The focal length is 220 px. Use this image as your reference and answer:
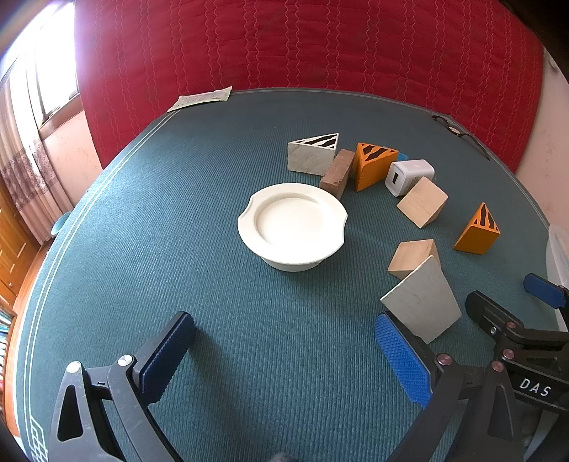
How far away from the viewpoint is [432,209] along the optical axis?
150mm

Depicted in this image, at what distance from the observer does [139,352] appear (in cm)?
6.9

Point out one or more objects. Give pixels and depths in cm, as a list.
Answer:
- grey wedge [421, 305]: 9.3 cm
- brown block [336, 173]: 15.0 cm
- orange wedge [373, 165]: 16.6 cm
- plain wood block [423, 207]: 15.6 cm
- white striped wedge [313, 156]: 17.9 cm
- white dish [292, 227]: 13.1 cm

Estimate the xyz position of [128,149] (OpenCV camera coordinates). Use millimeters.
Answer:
(-261, -167, 267)

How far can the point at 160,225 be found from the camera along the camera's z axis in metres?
0.161

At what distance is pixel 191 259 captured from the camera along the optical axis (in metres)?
0.140

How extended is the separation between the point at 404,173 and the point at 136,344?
233mm

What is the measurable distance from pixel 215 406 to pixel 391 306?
0.102 meters

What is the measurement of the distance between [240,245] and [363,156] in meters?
0.122

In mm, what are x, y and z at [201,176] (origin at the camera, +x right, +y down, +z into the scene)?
(-85, -74, 200)

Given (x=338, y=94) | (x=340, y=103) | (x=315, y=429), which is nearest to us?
(x=315, y=429)

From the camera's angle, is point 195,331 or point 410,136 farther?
point 410,136

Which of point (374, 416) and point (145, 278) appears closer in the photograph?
point (374, 416)

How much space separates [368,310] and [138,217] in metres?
0.201

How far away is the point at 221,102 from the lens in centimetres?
37.1

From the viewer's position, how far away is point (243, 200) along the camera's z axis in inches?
6.90

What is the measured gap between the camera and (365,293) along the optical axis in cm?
12.5

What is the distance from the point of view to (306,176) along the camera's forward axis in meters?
0.194
